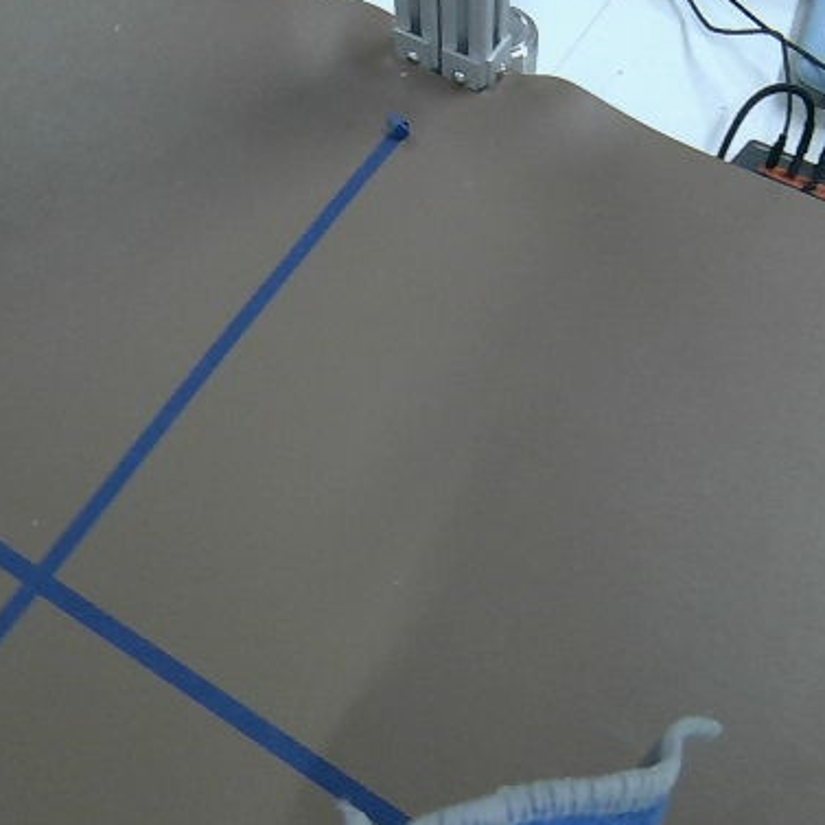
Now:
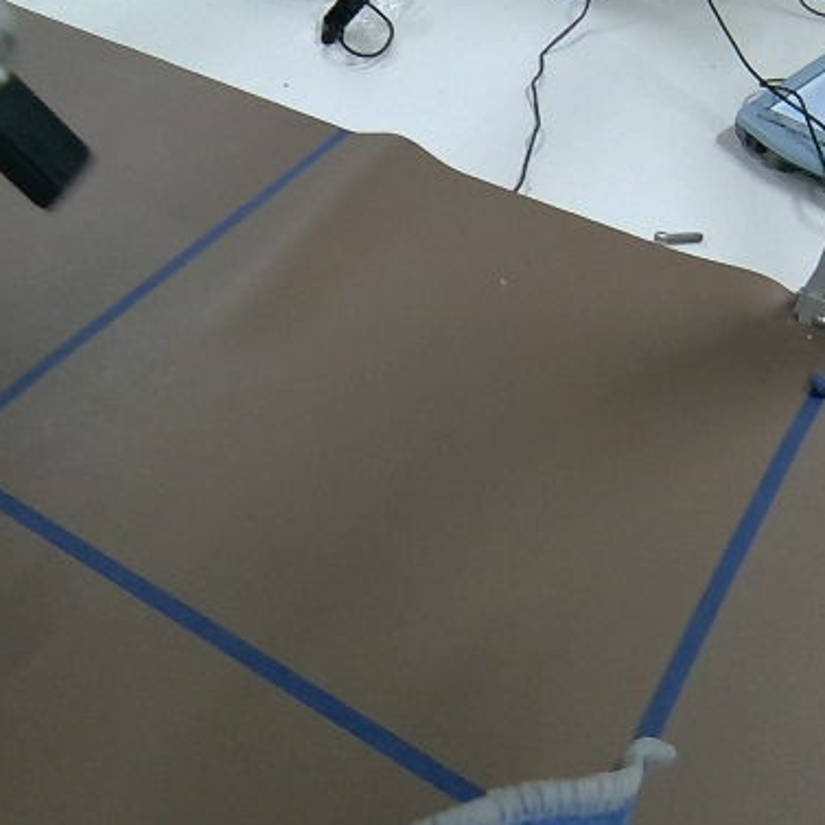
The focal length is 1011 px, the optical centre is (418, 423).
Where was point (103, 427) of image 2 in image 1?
out of view
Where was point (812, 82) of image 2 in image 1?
out of view
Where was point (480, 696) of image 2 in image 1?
out of view
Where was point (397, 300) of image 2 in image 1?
[1, 53]
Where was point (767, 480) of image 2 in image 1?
[310, 228]
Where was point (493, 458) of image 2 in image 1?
[52, 216]
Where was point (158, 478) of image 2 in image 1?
out of view
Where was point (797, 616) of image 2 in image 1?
[293, 360]
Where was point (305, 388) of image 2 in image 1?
out of view
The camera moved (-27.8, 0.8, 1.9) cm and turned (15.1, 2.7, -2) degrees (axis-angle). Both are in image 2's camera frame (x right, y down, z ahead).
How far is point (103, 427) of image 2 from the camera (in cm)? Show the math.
Match in image 1: out of view, so can't triangulate
Depth: about 57.5 cm
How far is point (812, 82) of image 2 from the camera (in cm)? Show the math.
Match in image 1: out of view, so can't triangulate
Depth: about 100.3 cm
